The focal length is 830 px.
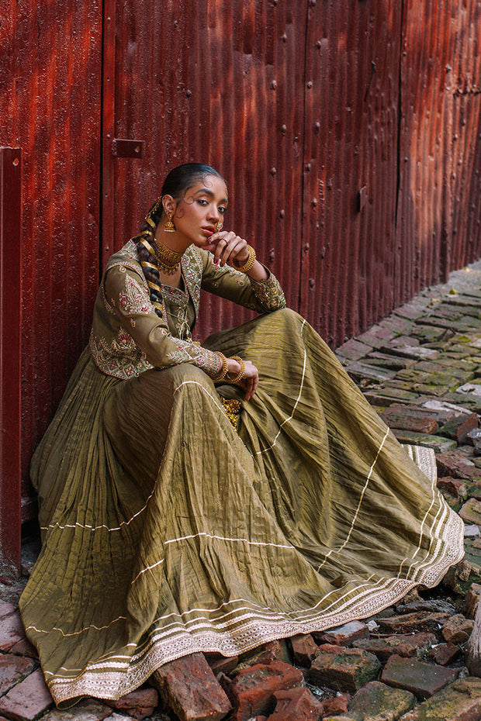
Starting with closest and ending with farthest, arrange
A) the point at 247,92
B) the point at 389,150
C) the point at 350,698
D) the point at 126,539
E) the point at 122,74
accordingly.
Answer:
the point at 350,698, the point at 126,539, the point at 122,74, the point at 247,92, the point at 389,150

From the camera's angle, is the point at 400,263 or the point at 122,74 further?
the point at 400,263

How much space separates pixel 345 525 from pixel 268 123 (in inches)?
114

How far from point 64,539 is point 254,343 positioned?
1184 mm

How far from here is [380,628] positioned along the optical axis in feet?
10.1

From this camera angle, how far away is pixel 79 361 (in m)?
3.62

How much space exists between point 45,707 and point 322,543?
1.36 metres

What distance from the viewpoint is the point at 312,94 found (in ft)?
19.4

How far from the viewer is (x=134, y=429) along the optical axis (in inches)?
127

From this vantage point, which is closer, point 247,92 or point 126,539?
point 126,539

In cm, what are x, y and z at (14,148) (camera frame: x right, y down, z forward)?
(-86, -80, 316)

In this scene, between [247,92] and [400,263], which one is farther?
[400,263]

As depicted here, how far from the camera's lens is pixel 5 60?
3260mm

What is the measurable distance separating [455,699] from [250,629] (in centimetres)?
69

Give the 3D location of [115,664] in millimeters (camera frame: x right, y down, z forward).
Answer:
(-391, 954, 2623)

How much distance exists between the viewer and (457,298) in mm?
8602

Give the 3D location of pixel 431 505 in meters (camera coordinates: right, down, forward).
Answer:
(0.85, 0.65, 3.71)

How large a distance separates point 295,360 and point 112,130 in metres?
1.39

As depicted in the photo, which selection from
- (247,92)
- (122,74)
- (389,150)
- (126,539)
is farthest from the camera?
(389,150)

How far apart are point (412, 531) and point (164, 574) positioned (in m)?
1.18

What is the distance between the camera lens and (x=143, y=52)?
13.6 feet

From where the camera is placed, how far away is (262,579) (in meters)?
3.06

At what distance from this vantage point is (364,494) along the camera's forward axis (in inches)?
144
